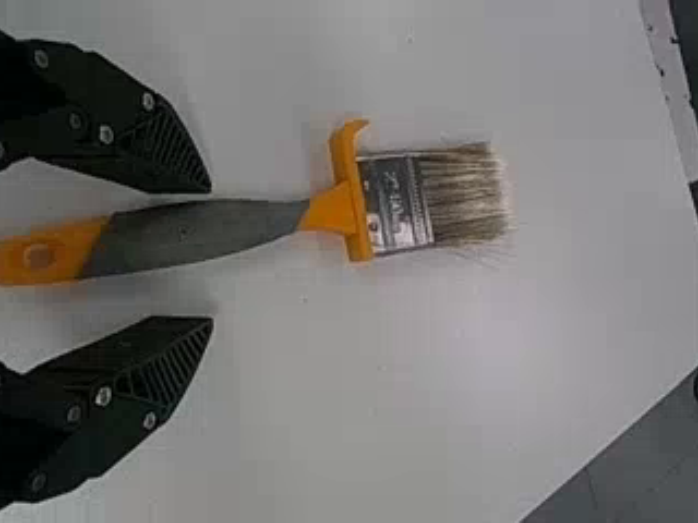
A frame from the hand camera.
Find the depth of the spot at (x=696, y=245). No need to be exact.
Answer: Roughly 35 centimetres from the viewpoint.
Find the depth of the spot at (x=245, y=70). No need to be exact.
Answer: Roughly 22 centimetres from the viewpoint.
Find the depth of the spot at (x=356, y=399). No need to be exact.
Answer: Roughly 23 centimetres from the viewpoint.
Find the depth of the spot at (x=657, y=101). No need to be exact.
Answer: Roughly 34 centimetres from the viewpoint.
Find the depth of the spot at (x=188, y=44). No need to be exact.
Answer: Roughly 20 centimetres from the viewpoint.
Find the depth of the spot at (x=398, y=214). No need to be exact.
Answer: Roughly 22 centimetres from the viewpoint.
